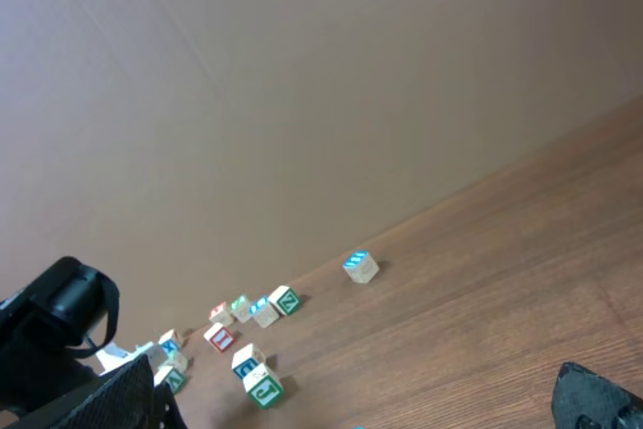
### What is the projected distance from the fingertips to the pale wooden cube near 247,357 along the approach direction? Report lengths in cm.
about 31.2 cm

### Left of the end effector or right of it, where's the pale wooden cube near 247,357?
left

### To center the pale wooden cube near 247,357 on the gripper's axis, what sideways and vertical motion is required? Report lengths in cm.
left 12.8 cm, down 27.3 cm

